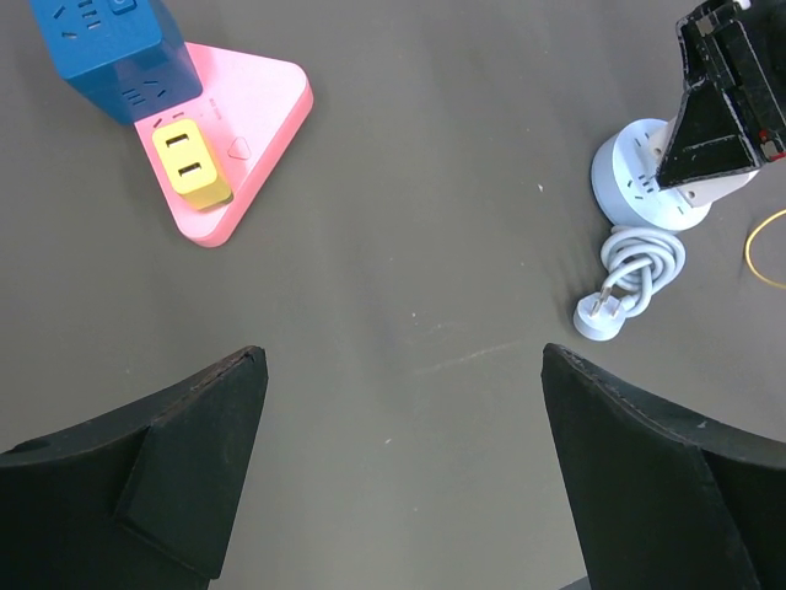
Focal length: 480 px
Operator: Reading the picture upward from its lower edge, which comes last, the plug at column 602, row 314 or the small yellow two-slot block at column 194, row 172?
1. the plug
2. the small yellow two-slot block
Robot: 2. the small yellow two-slot block
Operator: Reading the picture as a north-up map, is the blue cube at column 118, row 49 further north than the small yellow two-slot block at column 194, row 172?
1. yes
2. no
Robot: 1. yes
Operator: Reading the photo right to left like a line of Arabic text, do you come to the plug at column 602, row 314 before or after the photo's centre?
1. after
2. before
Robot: 2. before
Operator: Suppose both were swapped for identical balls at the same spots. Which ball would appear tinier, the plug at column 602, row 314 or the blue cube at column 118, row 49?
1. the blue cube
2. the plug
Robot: 2. the plug
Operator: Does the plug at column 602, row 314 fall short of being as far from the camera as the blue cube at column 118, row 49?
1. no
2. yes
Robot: 1. no
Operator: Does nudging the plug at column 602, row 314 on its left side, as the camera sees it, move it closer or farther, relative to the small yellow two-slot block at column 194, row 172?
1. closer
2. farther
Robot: 2. farther
